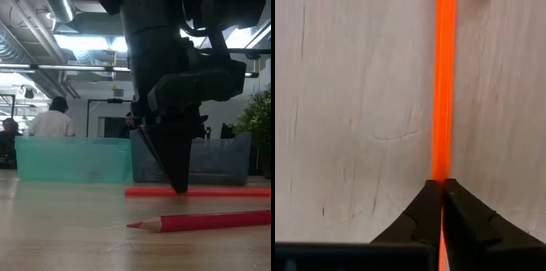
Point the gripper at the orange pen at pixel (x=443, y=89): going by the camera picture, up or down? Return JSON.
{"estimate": "up"}
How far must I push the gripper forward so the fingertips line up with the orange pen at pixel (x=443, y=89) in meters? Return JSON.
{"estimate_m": 0.009}
